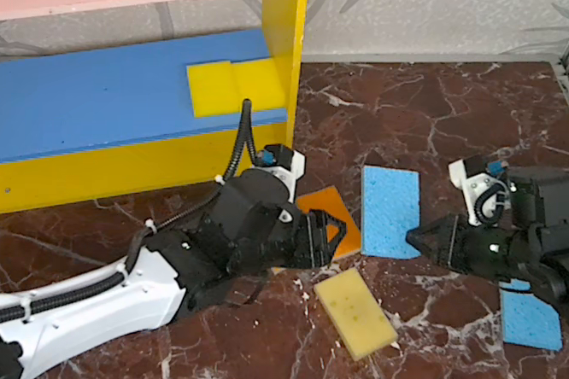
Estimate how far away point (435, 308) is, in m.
0.922
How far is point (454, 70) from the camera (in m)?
1.237
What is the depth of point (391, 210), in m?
0.848
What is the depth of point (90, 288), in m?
0.529
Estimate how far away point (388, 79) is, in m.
1.215
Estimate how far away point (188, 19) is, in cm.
121.0
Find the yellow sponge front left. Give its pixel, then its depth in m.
(214, 92), 0.963 m
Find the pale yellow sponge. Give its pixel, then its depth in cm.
(348, 306), 90.2 cm
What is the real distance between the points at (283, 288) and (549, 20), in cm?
74.6
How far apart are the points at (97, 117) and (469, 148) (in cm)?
64.4
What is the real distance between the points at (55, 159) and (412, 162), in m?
0.594
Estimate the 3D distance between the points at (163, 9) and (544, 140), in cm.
73.3
